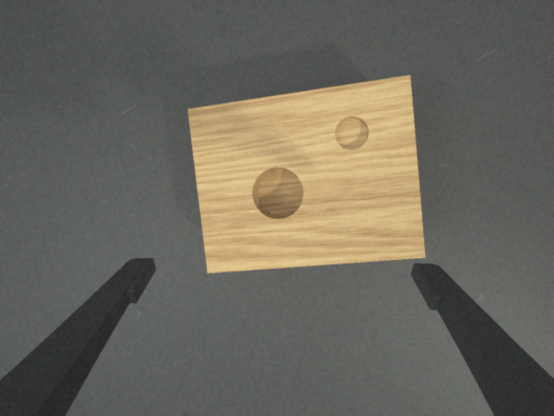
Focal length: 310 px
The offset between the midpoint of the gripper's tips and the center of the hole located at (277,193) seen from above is 2.4 cm.
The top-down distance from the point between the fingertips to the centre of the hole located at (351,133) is 5.8 cm.
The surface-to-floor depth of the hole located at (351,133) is 0.4 cm.
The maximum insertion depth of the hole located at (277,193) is 1.6 cm.
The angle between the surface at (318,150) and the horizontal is 0°.
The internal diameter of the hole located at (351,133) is 1.6 cm.
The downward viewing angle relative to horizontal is 81°.
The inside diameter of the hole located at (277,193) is 2.6 cm.
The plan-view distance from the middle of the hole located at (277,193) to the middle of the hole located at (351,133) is 4.6 cm.
